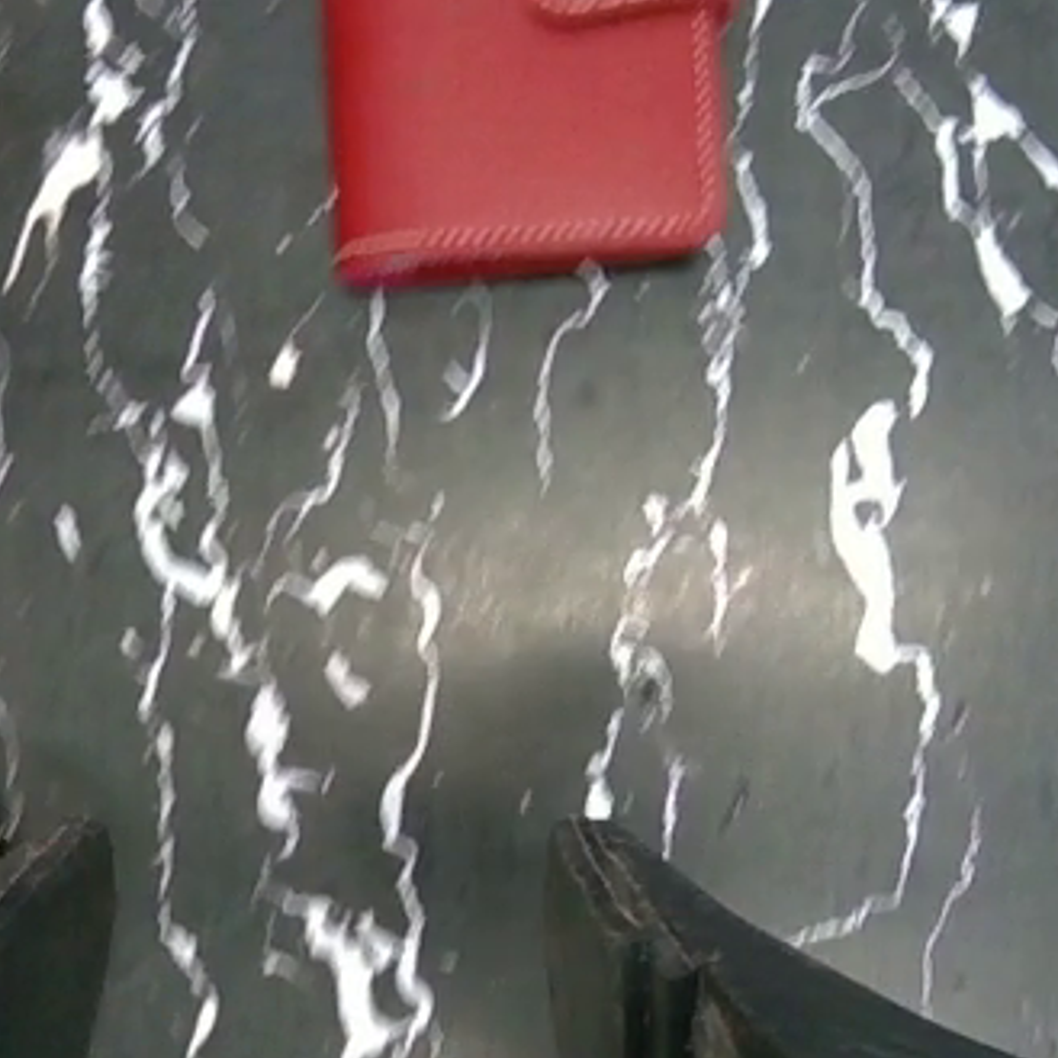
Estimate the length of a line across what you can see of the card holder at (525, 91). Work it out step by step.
Physical span ≈ 7.7 cm
Edge pixels: (329, 101), (725, 101)
Span in pixels = 725 − 329 = 396 px
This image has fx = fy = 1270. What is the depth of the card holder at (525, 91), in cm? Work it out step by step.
Depth = focal length × physical span / span in pixels = 1270 × 7.7 / 396 = 24.7 cm
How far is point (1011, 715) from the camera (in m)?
0.252
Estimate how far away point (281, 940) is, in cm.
27.2
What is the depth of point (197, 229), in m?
0.271
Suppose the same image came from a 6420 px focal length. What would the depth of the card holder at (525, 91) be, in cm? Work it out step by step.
Depth = focal length × physical span / span in pixels = 6420 × 7.7 / 396 = 124.8 cm
